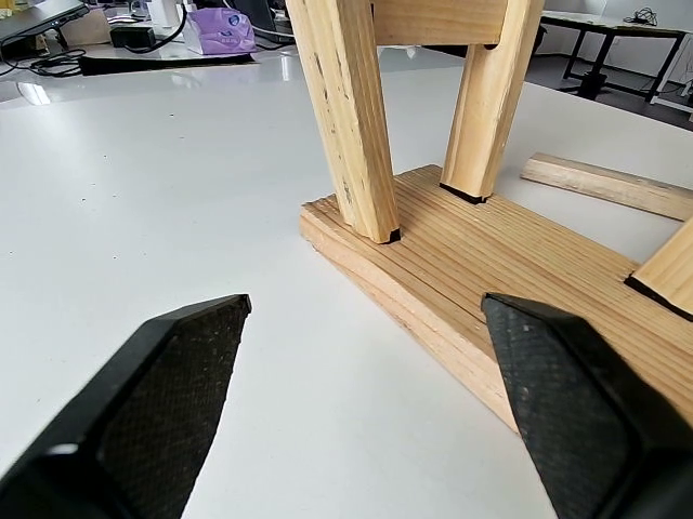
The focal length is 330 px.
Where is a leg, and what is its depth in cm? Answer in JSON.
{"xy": [336, 37], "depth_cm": 15.1}
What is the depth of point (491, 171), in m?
0.245
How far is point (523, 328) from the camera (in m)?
0.076
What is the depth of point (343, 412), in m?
0.149
